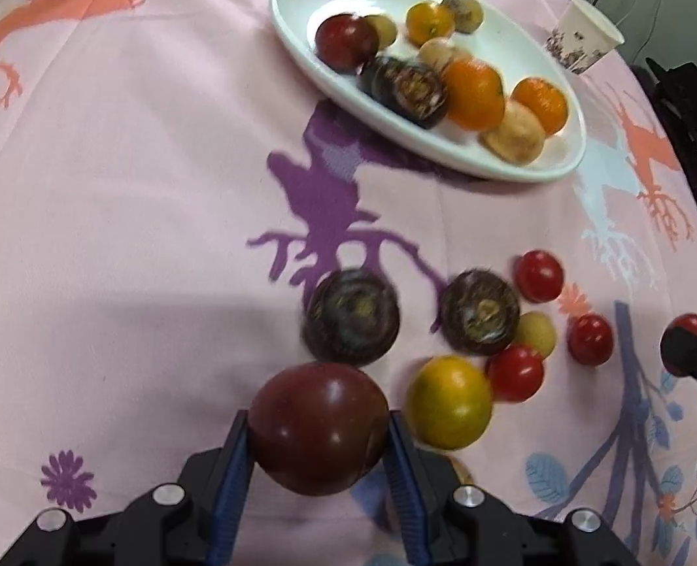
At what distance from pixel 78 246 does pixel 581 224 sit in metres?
0.326

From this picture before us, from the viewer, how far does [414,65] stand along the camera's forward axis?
7.65 inches

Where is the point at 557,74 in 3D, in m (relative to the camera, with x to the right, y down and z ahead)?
(0.193, -0.193, 0.296)

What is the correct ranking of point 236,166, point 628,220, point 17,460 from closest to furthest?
1. point 17,460
2. point 236,166
3. point 628,220

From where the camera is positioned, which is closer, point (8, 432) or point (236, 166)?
point (8, 432)

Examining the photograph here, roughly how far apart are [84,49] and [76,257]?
160 mm

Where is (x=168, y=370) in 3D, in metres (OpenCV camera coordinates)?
(-0.074, 0.036, 0.152)

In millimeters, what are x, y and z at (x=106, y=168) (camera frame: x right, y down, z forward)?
(-120, -61, 171)

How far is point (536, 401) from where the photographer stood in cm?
20.3

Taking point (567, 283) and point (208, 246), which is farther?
point (567, 283)

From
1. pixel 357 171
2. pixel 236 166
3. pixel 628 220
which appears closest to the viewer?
pixel 236 166

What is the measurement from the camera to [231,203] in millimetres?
186

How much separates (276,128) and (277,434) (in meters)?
0.169

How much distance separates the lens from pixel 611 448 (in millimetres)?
212

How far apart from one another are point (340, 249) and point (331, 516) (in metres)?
0.123

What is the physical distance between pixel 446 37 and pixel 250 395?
0.282 m

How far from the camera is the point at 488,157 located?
248mm

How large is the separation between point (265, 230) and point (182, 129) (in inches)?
3.01

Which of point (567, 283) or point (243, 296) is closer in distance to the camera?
point (243, 296)

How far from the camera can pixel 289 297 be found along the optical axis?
0.589 feet

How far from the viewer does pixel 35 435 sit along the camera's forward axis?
0.397 ft

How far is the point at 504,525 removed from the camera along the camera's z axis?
64 mm

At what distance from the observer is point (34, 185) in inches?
6.10
